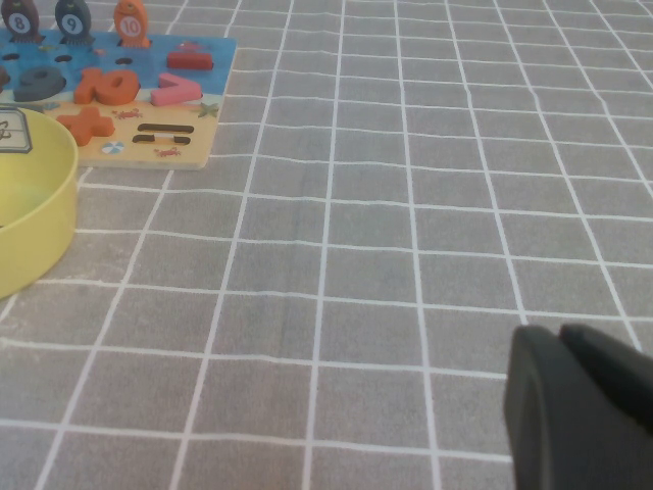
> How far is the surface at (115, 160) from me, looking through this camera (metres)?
The surface at (115, 160) lies at roughly 0.389 metres from the camera.
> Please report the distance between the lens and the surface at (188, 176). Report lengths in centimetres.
The surface at (188, 176) sits 38.4 centimetres from the camera.
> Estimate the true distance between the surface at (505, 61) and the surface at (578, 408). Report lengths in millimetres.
The straight-line distance between the surface at (505, 61) and the surface at (578, 408) is 473 millimetres.
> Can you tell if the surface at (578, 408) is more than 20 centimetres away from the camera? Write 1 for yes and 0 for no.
0
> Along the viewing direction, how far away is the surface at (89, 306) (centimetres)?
From the viewpoint of this photo, the surface at (89, 306) is 30.3 centimetres away.
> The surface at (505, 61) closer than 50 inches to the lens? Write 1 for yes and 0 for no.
1
